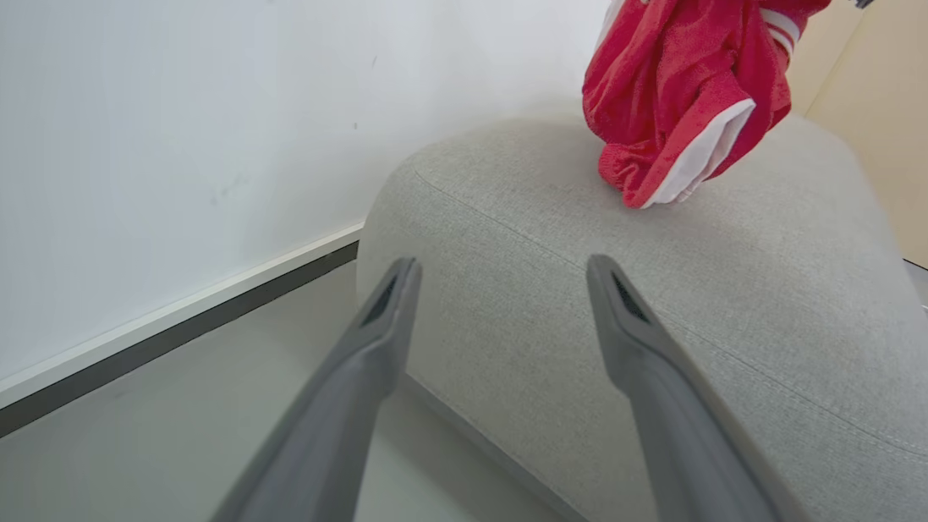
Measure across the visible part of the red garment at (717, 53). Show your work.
Physical size: about 13.1 cm
Opposite edges: (617, 16), (785, 79)
Size in pixels = sqrt((785 - 617)^2 + (79 - 16)^2) = 179 px
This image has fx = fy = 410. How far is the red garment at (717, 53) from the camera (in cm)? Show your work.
Depth = focal length * physical size / size in pixels = 410 * 13.1 / 179 = 30.0 cm
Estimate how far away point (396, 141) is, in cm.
71.9
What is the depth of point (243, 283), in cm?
57.7
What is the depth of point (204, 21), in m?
0.400
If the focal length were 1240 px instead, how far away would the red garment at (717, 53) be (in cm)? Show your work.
Depth = focal length * physical size / size in pixels = 1240 * 13.1 / 179 = 90.7 cm
